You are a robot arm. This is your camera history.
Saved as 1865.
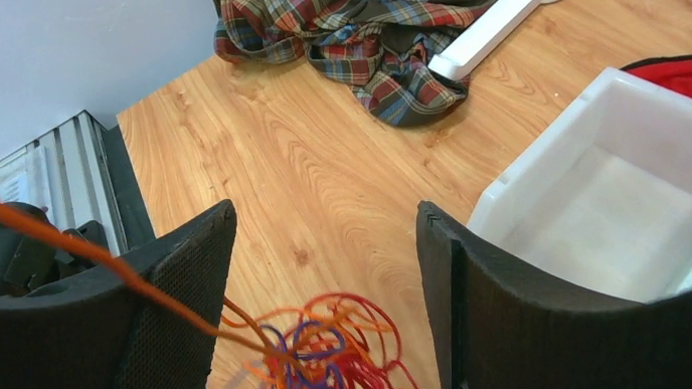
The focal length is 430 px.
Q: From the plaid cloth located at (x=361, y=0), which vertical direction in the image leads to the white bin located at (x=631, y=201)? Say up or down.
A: Down
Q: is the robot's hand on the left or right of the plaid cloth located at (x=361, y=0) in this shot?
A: Left
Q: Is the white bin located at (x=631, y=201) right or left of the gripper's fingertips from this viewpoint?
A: Right
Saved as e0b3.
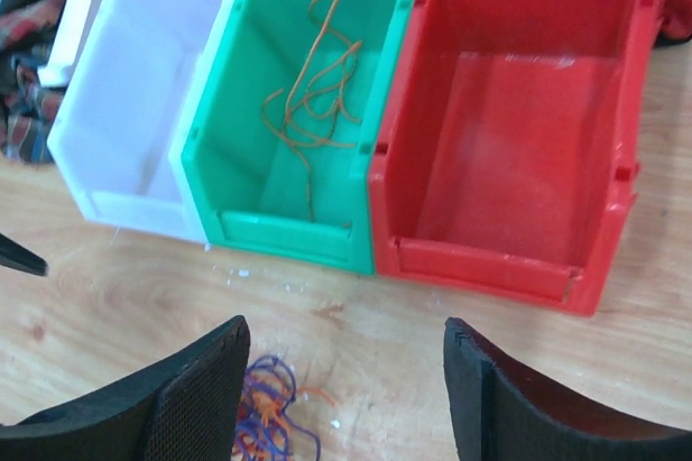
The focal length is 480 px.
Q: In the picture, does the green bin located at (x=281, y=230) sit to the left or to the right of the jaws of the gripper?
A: Left
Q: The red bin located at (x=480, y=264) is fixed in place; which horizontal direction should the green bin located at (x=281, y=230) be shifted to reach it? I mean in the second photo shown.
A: Right
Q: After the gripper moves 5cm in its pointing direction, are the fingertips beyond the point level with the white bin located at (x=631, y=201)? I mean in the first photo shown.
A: No
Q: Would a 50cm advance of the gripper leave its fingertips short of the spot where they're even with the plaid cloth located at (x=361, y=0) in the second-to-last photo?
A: No
